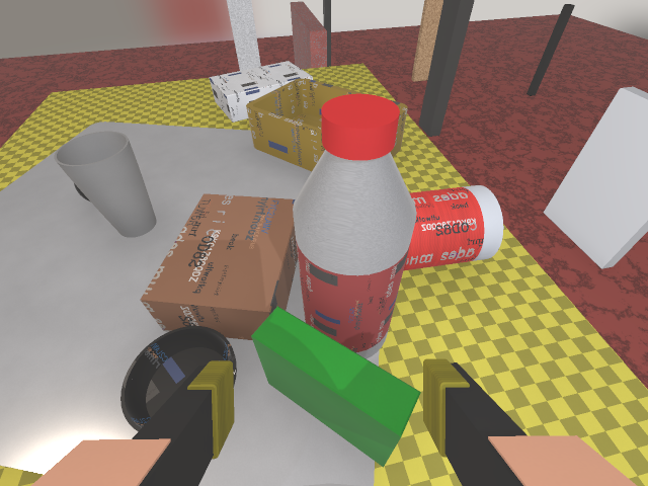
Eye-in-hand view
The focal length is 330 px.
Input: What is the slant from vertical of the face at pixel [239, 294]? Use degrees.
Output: 90
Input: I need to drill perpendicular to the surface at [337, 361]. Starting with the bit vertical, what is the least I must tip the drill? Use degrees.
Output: 0
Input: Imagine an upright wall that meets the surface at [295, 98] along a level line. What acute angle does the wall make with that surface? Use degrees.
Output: 0
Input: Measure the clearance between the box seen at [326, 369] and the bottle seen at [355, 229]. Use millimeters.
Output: 14
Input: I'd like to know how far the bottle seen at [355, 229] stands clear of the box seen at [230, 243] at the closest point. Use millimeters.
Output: 16
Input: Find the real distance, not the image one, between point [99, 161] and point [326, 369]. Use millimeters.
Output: 226
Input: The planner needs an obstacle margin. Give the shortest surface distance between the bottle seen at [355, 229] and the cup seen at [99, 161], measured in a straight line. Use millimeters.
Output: 170
